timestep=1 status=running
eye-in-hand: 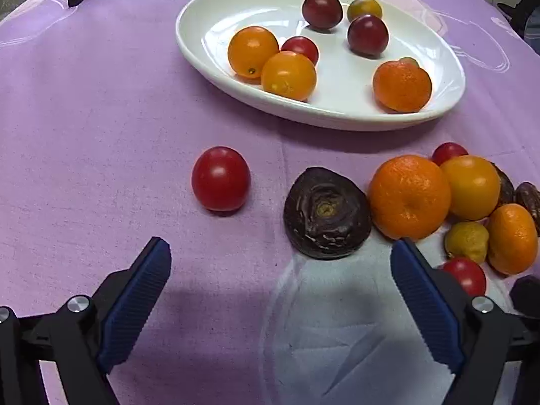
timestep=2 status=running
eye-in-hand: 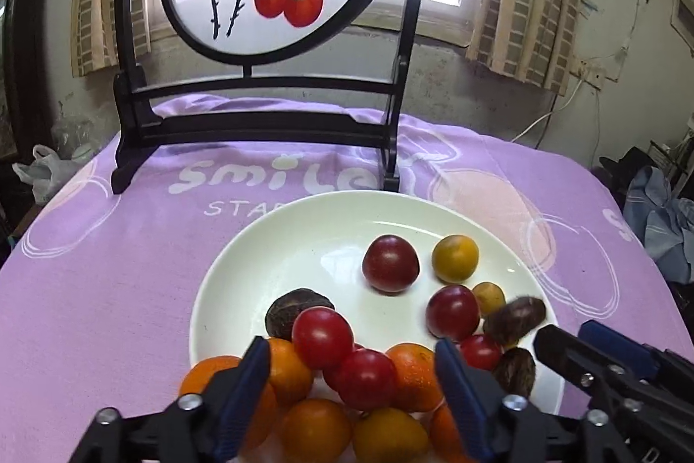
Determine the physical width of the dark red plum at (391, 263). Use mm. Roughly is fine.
42
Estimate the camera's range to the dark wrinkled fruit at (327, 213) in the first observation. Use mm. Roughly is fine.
147
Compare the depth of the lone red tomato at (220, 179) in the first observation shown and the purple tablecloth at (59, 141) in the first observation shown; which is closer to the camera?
lone red tomato
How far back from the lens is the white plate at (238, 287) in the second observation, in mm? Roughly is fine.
205
